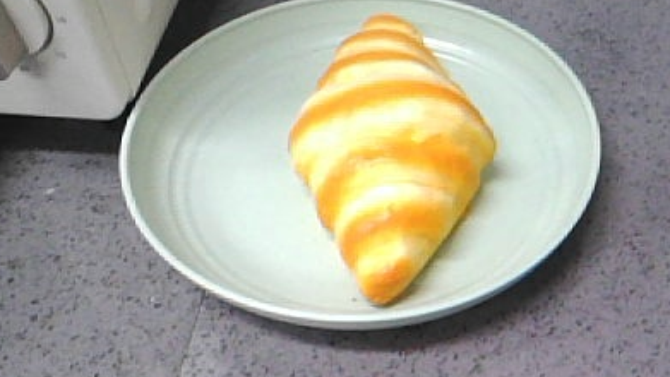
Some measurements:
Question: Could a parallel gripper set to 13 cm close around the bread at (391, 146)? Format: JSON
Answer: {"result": true}

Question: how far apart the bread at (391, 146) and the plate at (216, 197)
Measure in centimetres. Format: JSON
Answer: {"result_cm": 8.6}

